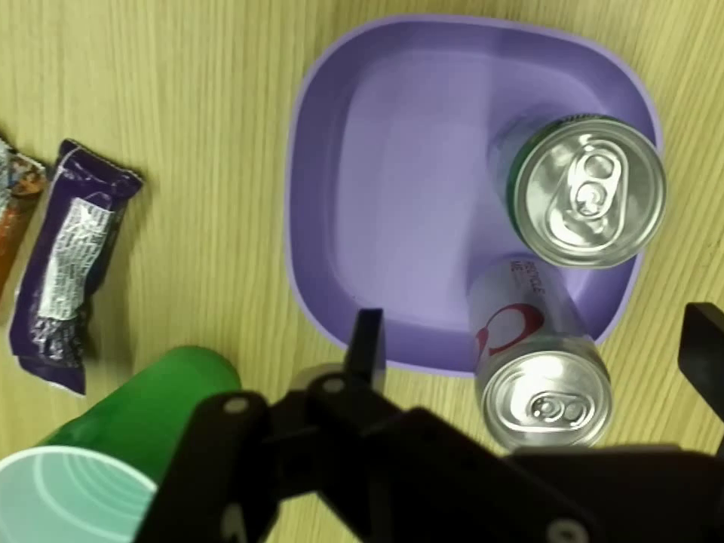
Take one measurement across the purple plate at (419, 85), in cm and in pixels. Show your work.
Real span ≈ 18.9 cm
Opposite edges: (310, 318), (549, 29)
Span in pixels = √((549 − 310)² + (318 − 29)²) = 375 px
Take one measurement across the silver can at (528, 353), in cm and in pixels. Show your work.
Real span ≈ 4.7 cm
Opposite edges: (478, 359), (595, 346)
Span in pixels = √((595 − 478)² + (359 − 346)²) = 118 px
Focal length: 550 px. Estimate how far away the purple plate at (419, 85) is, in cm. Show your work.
Distance = focal length × real span / span in pixels = 550 × 18.9 / 375 = 27.7 cm
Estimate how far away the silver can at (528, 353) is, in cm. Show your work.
Distance = focal length × real span / span in pixels = 550 × 4.7 / 118 = 21.9 cm
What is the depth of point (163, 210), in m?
0.316
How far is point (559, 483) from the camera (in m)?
0.088
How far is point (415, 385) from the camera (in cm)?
35.1
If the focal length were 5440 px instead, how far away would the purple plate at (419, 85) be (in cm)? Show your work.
Distance = focal length × real span / span in pixels = 5440 × 18.9 / 375 = 274.2 cm
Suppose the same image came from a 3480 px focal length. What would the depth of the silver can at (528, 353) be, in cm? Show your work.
Distance = focal length × real span / span in pixels = 3480 × 4.7 / 118 = 138.6 cm
